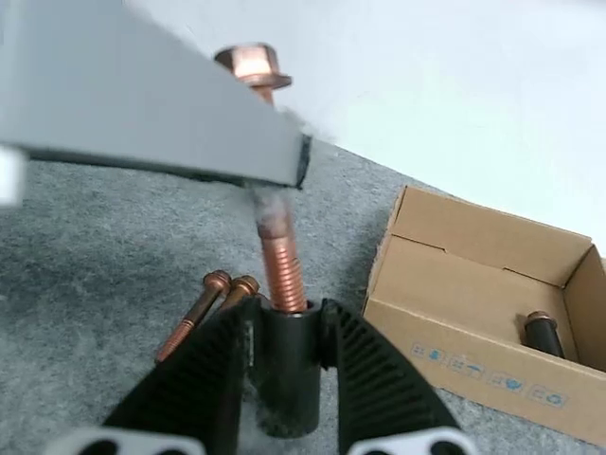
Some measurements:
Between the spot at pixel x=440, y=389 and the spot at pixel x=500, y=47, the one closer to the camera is the spot at pixel x=440, y=389.
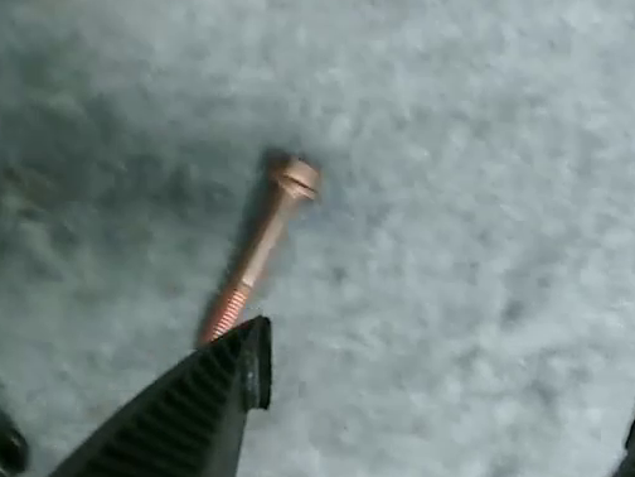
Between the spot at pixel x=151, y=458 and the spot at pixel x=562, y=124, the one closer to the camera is the spot at pixel x=151, y=458.
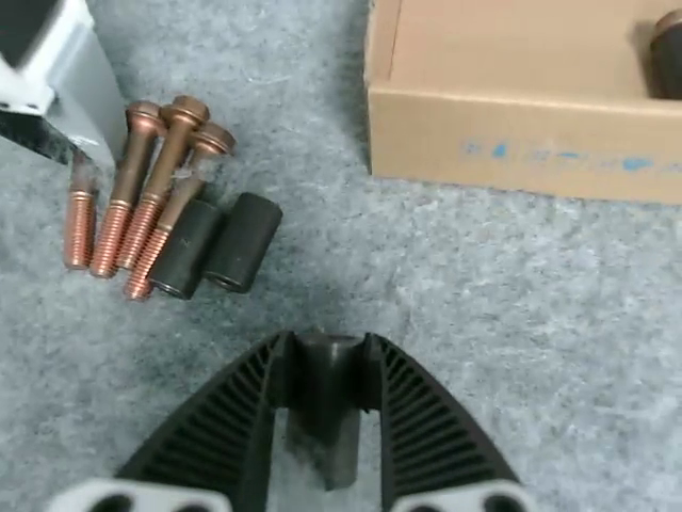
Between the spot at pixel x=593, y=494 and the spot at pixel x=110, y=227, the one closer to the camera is the spot at pixel x=593, y=494.
